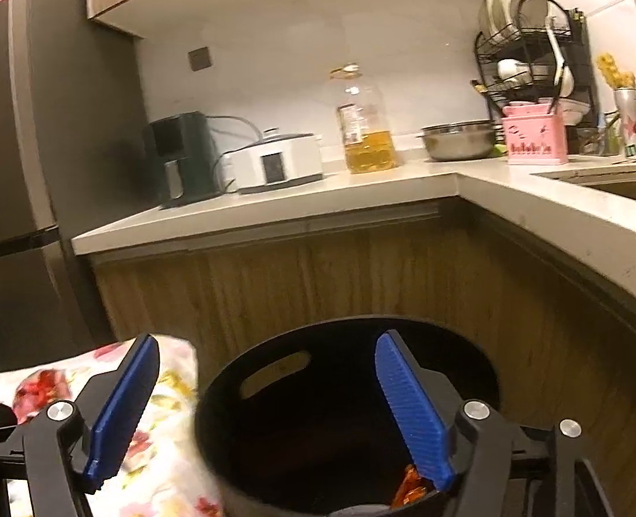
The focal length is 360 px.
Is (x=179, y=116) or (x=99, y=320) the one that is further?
(x=179, y=116)

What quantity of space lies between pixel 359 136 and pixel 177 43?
2.755ft

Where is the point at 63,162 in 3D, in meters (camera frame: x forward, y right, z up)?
(0.783, -0.695, 0.268)

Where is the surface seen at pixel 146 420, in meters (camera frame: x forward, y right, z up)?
(0.330, -0.181, -0.179)

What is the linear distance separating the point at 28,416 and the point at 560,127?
1035 mm

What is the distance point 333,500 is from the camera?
399mm

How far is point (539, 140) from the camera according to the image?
645 millimetres

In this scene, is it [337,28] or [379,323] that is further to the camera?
[337,28]

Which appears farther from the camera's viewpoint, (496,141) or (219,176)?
(219,176)

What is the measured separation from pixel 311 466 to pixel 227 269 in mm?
539

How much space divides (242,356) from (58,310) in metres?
0.752

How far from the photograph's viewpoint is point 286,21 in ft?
3.649

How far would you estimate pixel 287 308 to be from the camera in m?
0.828

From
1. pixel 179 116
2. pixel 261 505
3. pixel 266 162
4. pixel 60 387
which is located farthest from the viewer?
pixel 179 116

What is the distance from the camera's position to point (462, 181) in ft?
2.120

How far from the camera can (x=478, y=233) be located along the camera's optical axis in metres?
0.679

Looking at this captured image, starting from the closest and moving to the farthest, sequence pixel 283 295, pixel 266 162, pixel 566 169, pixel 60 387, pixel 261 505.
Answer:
pixel 261 505 < pixel 60 387 < pixel 566 169 < pixel 283 295 < pixel 266 162

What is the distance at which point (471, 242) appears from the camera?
28.02 inches

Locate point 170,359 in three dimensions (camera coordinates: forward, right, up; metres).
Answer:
(0.462, -0.204, -0.145)

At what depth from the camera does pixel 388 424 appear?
1.187 feet

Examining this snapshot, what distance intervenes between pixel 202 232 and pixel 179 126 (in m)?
0.497

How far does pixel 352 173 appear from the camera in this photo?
3.439 ft

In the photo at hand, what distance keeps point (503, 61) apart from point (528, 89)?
0.134m
